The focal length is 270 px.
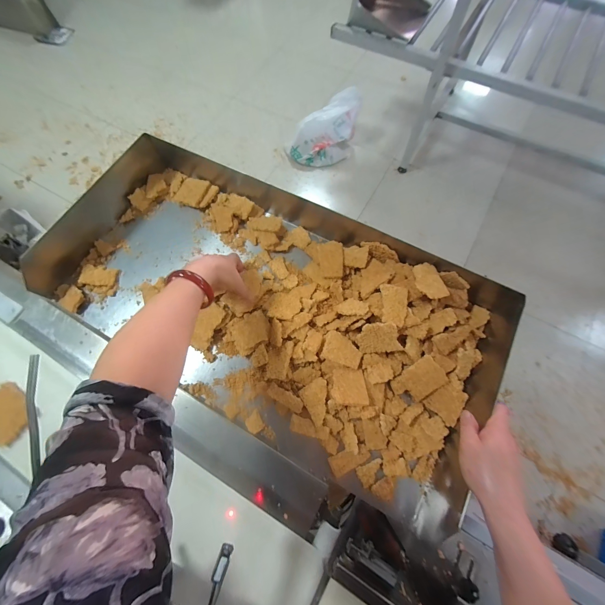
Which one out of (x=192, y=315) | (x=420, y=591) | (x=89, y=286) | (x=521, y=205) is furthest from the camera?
(x=521, y=205)

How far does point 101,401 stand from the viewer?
0.222m

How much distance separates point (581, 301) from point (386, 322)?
1.492 meters

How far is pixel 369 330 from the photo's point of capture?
45.5 centimetres

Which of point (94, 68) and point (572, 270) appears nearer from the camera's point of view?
point (572, 270)

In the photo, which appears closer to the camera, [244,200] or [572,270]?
[244,200]

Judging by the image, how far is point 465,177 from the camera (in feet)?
5.135

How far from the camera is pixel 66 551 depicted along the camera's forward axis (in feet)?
0.483

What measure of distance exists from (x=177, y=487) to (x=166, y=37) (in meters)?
2.760

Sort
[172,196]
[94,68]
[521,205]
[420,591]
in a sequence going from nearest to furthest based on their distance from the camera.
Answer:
[420,591]
[172,196]
[521,205]
[94,68]

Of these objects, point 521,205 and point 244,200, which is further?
point 521,205

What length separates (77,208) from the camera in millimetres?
545

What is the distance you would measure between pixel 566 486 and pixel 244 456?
4.382ft

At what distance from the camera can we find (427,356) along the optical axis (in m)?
0.451

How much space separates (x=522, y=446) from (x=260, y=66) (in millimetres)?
2650

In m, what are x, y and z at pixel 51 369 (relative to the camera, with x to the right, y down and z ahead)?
(-0.471, 0.126, 0.503)

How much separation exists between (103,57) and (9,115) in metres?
0.735

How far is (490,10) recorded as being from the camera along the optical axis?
127.6 cm

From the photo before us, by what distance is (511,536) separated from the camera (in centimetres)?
29.5

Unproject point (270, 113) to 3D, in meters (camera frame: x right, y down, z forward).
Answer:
(-0.206, -1.220, 1.733)

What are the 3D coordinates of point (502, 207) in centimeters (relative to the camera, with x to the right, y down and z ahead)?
(111.7, -53.3, 150.0)

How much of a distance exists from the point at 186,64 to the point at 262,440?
245.9cm

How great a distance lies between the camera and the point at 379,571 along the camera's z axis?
0.392 meters
